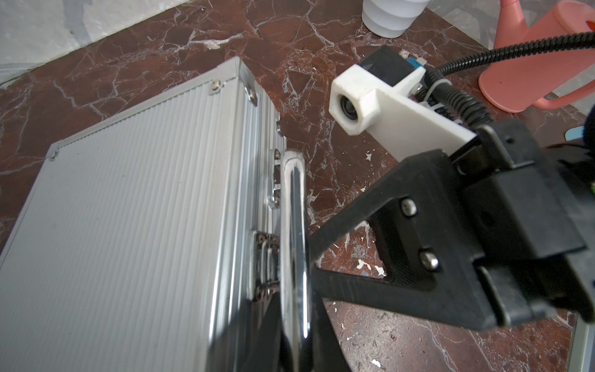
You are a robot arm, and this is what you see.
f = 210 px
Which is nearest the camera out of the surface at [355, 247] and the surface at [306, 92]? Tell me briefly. Going with the surface at [355, 247].
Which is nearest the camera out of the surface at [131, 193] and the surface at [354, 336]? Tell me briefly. Going with the surface at [131, 193].
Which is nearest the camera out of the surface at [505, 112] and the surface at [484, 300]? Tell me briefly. Going with the surface at [484, 300].
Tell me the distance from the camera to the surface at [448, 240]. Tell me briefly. About 8.3 centimeters from the camera.
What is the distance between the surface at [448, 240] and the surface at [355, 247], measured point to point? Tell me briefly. It's about 17.3 centimeters.
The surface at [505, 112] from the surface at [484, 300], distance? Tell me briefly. Estimated: 46.7 centimeters.
